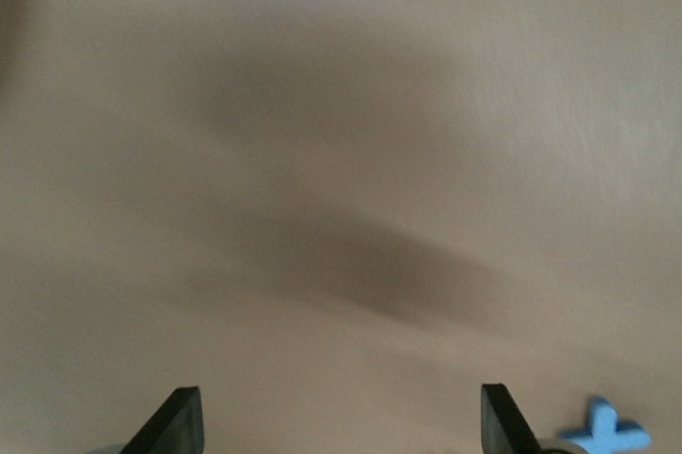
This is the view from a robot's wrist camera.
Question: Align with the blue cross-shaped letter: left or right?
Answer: The answer is right.

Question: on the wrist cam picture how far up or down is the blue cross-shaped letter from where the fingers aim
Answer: 4.8 cm down relative to the gripper axis.

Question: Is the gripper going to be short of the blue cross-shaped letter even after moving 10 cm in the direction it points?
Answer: No

